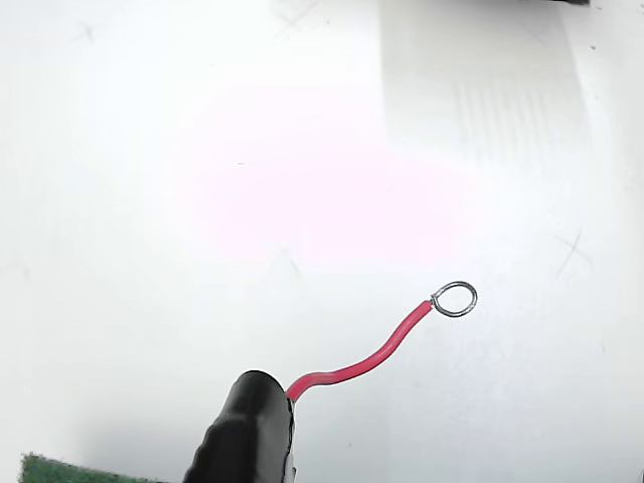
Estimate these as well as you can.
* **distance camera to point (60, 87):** 28.4 cm.
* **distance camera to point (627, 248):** 25.2 cm.
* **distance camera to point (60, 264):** 25.0 cm.
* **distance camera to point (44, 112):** 27.8 cm.
